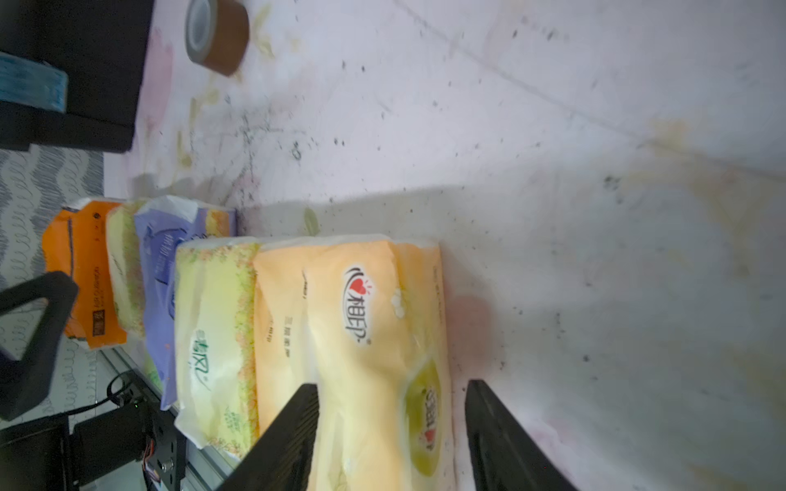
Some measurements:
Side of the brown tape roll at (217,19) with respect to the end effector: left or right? left
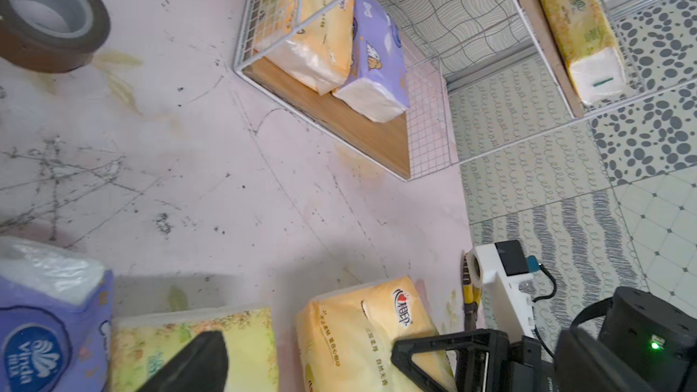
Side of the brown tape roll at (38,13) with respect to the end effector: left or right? left
